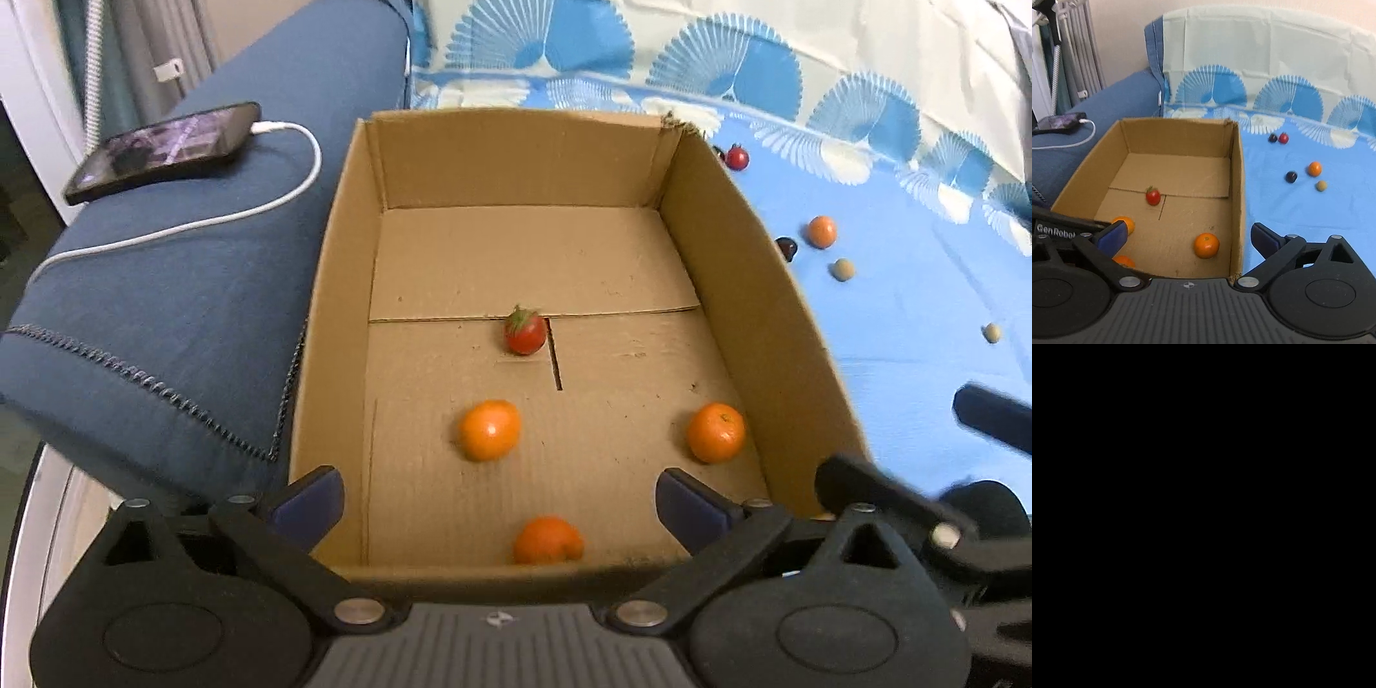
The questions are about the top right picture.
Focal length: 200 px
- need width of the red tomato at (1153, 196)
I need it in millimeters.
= 32
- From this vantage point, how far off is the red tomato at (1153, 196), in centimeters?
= 38.3
